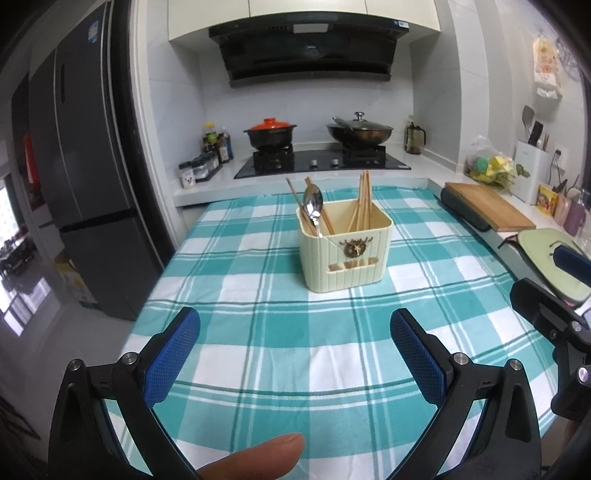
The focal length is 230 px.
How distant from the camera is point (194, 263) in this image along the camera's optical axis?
52.1cm

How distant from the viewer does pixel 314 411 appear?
9.17 inches

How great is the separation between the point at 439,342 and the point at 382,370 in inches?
9.86

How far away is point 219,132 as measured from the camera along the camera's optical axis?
117.2 centimetres

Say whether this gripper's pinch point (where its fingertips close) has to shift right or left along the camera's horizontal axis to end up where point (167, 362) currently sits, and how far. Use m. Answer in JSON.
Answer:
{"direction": "left", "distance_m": 0.051}

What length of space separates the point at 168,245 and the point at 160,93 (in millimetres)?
638

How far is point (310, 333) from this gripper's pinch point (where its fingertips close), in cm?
23.6

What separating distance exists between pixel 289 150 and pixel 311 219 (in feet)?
2.346

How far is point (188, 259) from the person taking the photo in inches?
21.10

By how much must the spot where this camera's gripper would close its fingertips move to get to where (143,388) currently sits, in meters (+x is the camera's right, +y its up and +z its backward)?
(-0.052, -0.016, 0.076)

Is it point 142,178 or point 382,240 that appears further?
point 142,178

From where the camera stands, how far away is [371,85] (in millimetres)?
1017

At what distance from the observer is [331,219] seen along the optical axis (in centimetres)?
46.1

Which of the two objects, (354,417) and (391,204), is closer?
(354,417)

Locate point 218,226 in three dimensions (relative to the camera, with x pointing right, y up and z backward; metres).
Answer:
(-0.228, 0.055, -0.666)

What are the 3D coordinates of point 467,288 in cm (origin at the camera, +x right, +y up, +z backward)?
(35.6, -9.0, -36.2)

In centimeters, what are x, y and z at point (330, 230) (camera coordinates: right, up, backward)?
(7.2, 2.6, -43.9)

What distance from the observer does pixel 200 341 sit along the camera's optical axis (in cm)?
33.4

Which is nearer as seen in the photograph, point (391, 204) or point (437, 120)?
point (391, 204)

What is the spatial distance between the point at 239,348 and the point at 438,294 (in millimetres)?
373

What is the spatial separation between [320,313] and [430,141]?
113.9 centimetres

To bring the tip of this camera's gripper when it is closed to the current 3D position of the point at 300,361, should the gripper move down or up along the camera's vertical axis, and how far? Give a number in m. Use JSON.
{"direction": "down", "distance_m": 0.135}

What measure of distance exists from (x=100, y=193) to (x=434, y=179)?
1.398m

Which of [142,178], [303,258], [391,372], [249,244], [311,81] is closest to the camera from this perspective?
[391,372]

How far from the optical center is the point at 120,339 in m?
1.093

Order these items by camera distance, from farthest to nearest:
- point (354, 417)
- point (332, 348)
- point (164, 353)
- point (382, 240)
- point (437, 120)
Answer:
point (437, 120) > point (382, 240) > point (332, 348) > point (354, 417) > point (164, 353)

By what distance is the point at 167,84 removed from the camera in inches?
26.40
